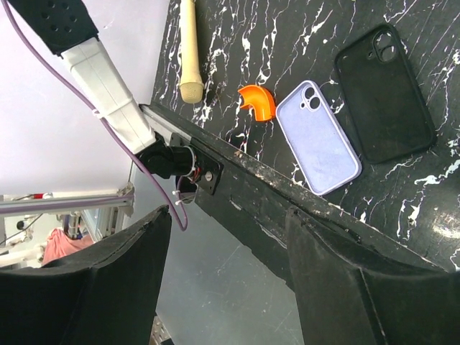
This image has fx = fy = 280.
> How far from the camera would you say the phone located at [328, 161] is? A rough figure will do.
Its depth is about 38 cm.
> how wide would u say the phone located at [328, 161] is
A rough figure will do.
Just about 8 cm.
